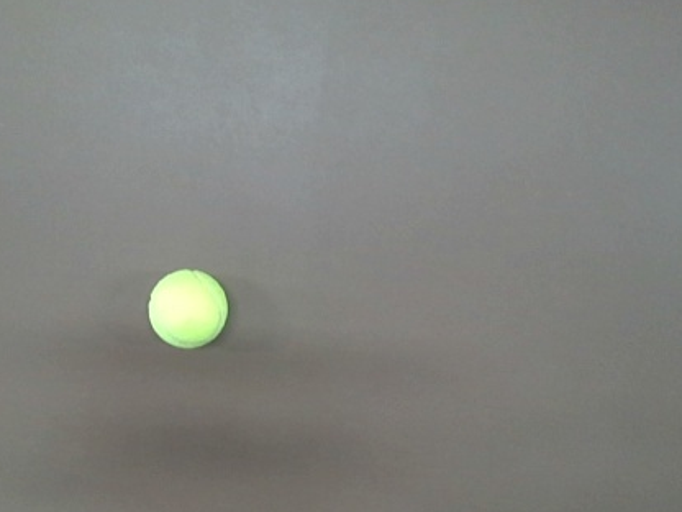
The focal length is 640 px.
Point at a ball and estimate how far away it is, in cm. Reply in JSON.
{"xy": [187, 307], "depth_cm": 51.9}
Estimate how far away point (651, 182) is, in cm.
55.0
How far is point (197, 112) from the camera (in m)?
0.539
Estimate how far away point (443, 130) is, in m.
0.541
